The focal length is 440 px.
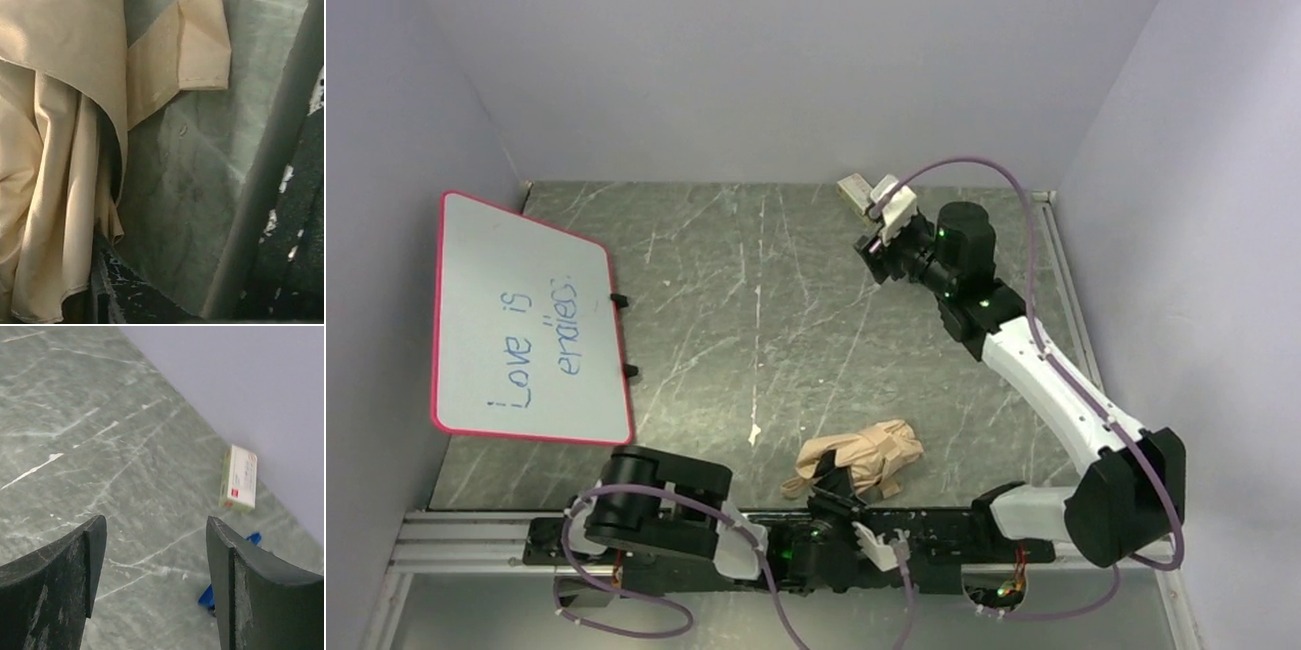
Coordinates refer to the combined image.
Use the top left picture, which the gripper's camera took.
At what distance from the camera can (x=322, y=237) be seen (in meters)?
0.10

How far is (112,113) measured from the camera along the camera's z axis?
11.8cm

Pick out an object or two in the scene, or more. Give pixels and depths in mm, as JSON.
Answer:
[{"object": "fabric", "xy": [32, 87], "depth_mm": 110}]

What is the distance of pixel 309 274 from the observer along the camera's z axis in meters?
0.10

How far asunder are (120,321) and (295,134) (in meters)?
0.06

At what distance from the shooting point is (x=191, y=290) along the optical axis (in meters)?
0.12

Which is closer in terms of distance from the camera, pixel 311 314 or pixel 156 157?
pixel 311 314

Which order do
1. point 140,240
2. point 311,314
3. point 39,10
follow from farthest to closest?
1. point 140,240
2. point 39,10
3. point 311,314

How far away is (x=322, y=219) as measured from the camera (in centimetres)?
9.6

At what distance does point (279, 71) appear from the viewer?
0.11 metres

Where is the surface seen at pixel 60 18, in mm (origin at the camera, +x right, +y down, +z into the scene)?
(-27, -38, 117)

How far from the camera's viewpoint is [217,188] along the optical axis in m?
0.12

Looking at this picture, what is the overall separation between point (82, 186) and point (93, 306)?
0.094ft

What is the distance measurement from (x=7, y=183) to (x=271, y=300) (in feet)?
0.21

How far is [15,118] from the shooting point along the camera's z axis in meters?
0.10

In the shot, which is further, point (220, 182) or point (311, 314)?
point (220, 182)

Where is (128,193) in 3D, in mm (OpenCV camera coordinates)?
(-11, 10, 143)
